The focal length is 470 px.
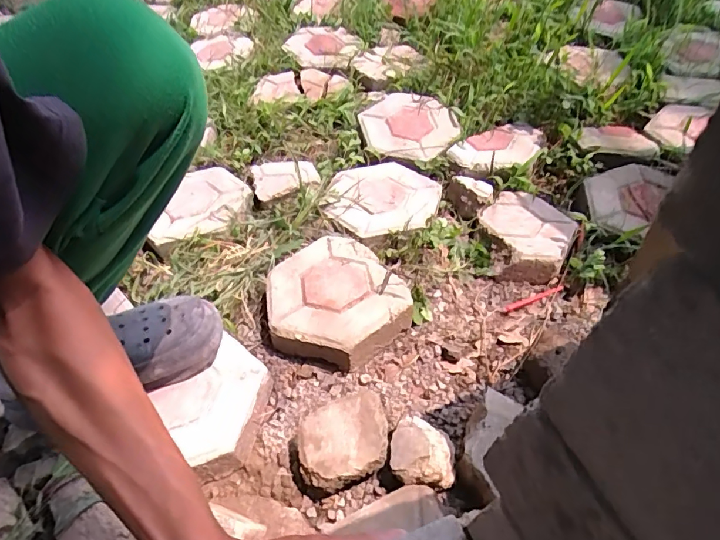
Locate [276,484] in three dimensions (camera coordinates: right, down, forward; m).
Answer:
(-0.095, 0.245, 0.532)

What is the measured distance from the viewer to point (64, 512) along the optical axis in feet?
1.67

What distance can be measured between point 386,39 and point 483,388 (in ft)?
3.21

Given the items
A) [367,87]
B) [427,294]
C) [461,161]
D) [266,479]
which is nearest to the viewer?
[266,479]

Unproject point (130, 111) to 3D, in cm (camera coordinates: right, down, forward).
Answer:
(-15.6, -10.8, 31.6)

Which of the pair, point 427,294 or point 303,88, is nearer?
point 427,294

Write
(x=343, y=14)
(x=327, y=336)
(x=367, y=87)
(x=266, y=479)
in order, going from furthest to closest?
(x=343, y=14) → (x=367, y=87) → (x=327, y=336) → (x=266, y=479)

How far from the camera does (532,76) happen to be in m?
0.96

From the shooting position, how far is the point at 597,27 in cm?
118.3

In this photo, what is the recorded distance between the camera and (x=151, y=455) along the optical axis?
0.32 metres

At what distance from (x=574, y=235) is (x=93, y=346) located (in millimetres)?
668

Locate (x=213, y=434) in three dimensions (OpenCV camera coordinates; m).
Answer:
(-0.168, 0.188, 0.534)

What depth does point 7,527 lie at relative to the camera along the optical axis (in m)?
0.49

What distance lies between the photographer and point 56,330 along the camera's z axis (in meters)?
0.32

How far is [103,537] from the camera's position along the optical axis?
49.4 cm

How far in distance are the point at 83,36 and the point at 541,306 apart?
24.21 inches

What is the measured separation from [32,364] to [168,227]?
0.51 m

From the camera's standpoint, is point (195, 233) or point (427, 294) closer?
point (427, 294)

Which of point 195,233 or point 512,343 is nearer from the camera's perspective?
point 512,343

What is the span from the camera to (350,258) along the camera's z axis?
0.70m

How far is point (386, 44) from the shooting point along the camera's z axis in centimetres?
120.0

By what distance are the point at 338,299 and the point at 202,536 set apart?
36.8 centimetres

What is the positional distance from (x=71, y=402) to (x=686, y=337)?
0.35 metres
